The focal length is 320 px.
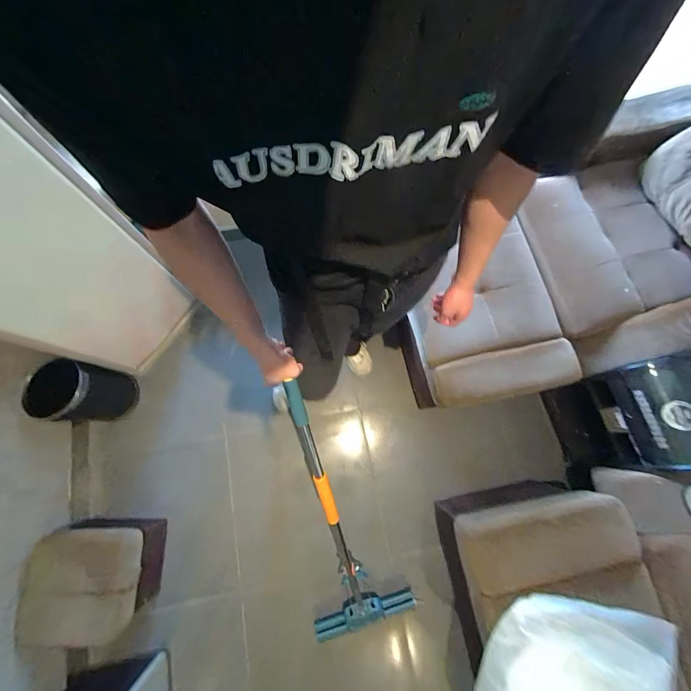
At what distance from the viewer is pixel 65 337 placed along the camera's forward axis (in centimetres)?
101.3

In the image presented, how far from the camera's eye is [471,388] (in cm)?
104.9

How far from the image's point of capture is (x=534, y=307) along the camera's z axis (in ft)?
3.57

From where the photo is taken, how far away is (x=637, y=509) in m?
0.99

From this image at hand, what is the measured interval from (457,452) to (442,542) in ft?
1.15

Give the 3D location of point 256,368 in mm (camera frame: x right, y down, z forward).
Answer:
(-436, 110, 1577)

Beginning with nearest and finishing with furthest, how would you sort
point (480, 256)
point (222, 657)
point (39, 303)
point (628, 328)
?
point (480, 256) < point (39, 303) < point (628, 328) < point (222, 657)

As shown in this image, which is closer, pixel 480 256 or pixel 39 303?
pixel 480 256

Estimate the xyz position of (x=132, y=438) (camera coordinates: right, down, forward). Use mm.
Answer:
(-893, 389, 1349)

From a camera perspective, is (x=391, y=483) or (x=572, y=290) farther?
(x=391, y=483)

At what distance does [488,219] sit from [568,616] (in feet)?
3.31

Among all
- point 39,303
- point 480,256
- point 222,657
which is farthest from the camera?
point 222,657

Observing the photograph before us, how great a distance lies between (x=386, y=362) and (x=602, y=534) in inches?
35.87

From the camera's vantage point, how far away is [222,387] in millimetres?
1461

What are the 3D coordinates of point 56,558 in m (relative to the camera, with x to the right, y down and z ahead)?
(-0.950, 0.699, 1.056)

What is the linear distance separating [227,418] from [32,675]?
0.92 metres

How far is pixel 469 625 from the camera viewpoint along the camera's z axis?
115.9cm

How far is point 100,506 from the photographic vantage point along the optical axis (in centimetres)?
123.8

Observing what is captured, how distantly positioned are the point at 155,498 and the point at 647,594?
1558 millimetres

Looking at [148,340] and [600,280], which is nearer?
[600,280]

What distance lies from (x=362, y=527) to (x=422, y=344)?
0.75 metres

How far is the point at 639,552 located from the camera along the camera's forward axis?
88.7 centimetres

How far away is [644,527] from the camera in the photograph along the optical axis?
963 millimetres
